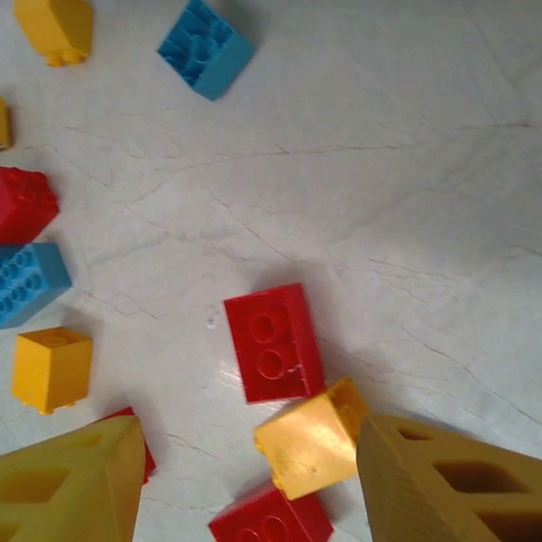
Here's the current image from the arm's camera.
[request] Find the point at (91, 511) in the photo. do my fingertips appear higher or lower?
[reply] Higher.
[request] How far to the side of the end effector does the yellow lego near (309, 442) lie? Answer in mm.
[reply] 25 millimetres to the right.
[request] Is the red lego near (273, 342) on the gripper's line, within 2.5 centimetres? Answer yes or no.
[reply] No.
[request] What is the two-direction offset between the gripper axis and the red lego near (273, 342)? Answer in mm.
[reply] 12 millimetres to the right, 39 millimetres down.
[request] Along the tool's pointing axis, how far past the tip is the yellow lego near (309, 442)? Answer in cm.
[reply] ~5.9 centimetres.
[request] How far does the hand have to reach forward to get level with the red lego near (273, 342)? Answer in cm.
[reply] ~9.1 centimetres.
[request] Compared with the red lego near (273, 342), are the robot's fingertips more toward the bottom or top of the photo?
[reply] Bottom.
